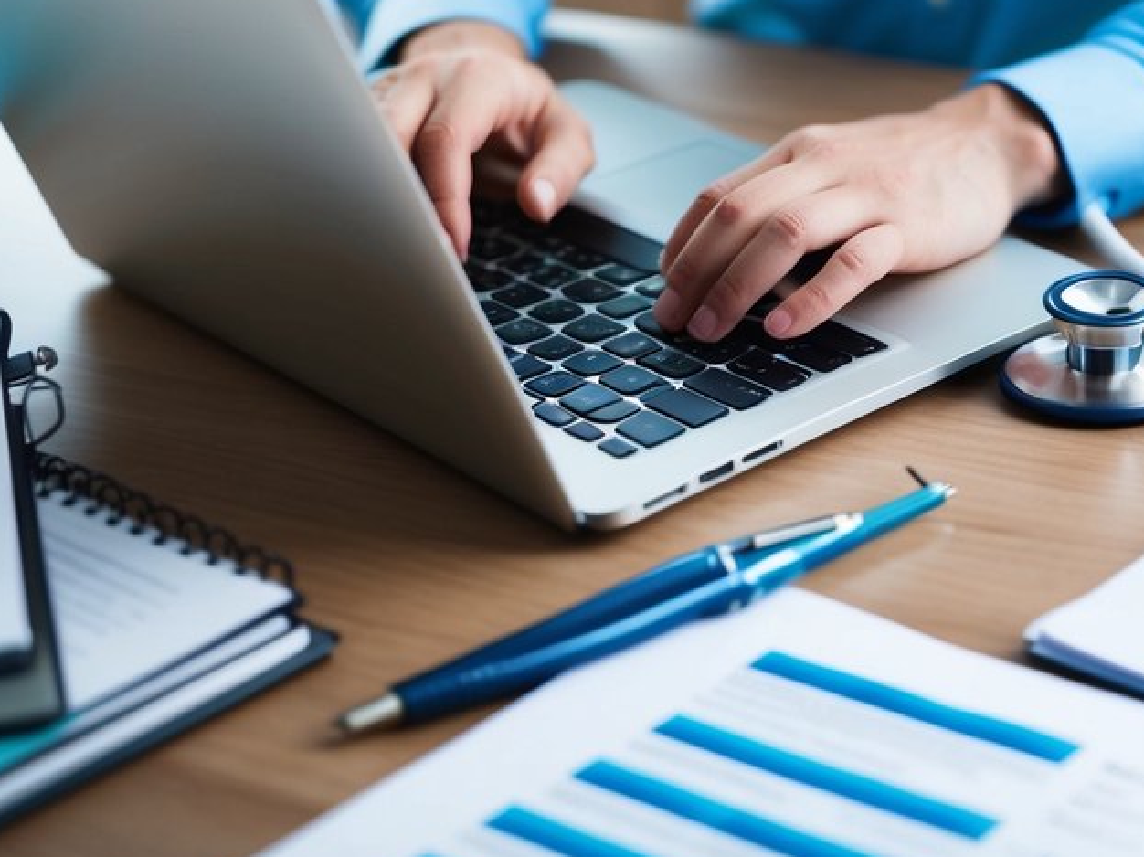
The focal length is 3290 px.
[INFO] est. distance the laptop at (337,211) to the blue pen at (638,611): 129 millimetres
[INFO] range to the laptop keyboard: 949 millimetres
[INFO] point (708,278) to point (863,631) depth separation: 143 millimetres
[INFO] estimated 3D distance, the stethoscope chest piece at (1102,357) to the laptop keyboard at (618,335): 140 millimetres
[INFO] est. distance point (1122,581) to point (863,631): 68 millimetres
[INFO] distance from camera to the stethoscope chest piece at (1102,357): 932 millimetres
